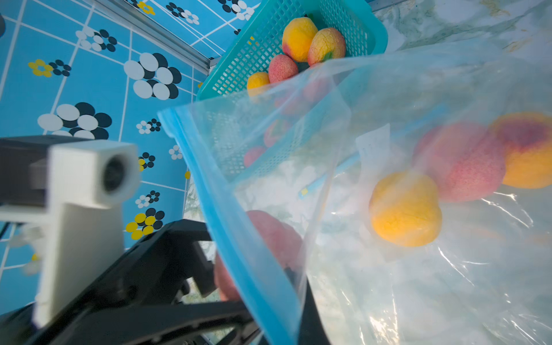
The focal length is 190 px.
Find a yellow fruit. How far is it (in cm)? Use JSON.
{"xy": [257, 80], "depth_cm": 41.8}
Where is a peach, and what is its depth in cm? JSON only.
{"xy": [300, 31], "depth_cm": 36.1}
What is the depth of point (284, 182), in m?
0.364
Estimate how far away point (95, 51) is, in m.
0.470
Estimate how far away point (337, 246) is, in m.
0.321
